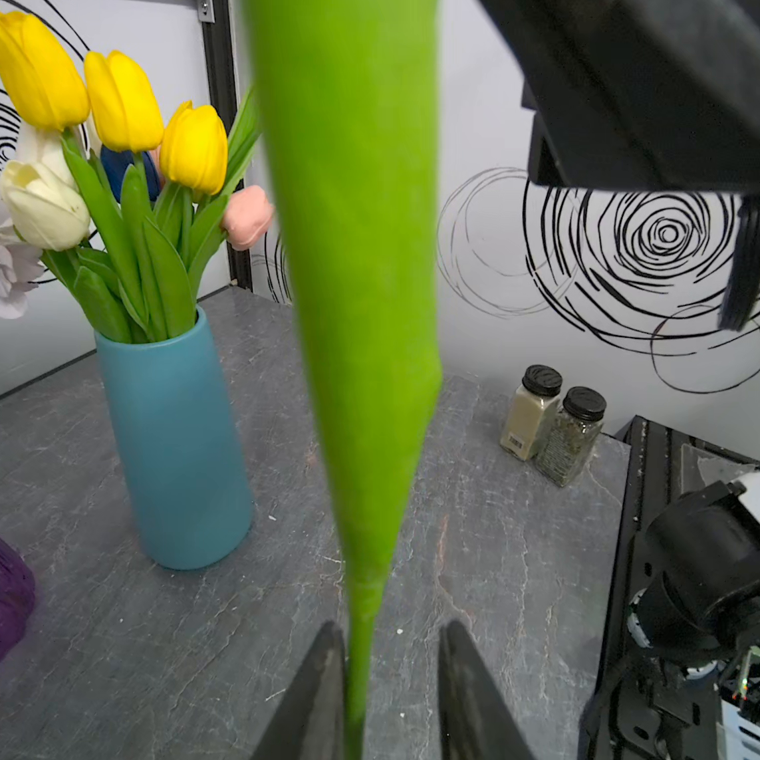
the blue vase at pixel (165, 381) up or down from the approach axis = Down
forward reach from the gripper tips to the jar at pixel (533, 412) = 37.8 cm
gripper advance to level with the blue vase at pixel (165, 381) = 20.8 cm
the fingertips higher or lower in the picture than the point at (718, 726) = Higher
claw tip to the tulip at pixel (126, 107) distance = 26.8 cm
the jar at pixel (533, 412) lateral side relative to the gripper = Right
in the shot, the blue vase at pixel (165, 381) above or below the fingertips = Above
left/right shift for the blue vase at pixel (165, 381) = Left: 15.5 cm
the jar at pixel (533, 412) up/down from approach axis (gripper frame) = Down: 17.1 cm
